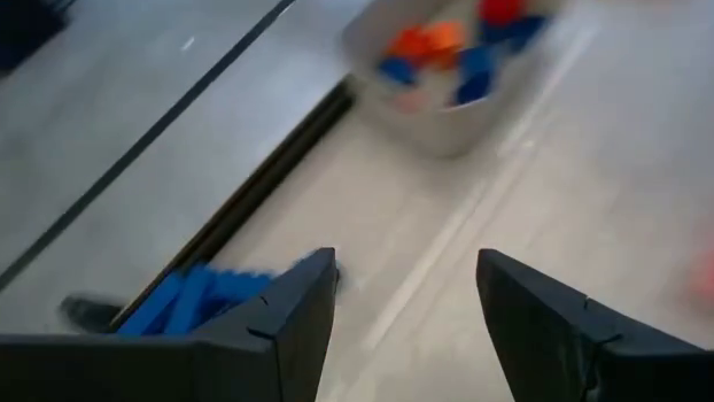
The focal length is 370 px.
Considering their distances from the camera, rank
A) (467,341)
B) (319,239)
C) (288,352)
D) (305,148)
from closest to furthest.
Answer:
(288,352)
(467,341)
(319,239)
(305,148)

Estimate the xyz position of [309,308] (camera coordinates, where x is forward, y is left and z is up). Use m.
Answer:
(0.078, 0.010, -0.023)

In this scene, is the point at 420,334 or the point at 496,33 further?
the point at 496,33

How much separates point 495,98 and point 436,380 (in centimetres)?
22.9

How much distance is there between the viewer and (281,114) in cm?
42.4

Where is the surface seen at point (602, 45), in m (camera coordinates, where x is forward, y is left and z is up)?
(0.361, -0.242, 0.154)

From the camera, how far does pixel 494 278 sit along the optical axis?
0.301ft

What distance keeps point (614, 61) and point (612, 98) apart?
4.5 centimetres

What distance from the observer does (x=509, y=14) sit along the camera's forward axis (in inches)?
13.47

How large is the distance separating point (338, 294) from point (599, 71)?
322 mm

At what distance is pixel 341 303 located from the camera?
30.7 cm

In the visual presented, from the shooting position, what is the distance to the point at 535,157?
326mm

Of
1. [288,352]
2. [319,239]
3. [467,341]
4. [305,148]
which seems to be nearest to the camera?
[288,352]

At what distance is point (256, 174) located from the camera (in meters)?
0.357

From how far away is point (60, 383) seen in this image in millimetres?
37

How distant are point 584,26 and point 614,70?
0.204 feet

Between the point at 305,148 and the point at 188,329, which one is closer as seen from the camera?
the point at 188,329

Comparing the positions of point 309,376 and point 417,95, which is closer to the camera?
point 309,376

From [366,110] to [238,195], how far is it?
0.146 metres

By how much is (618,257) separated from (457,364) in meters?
0.148

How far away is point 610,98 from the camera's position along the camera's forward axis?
1.102ft

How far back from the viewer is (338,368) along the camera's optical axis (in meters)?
0.286

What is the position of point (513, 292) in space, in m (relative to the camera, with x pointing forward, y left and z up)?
(0.082, -0.035, -0.020)
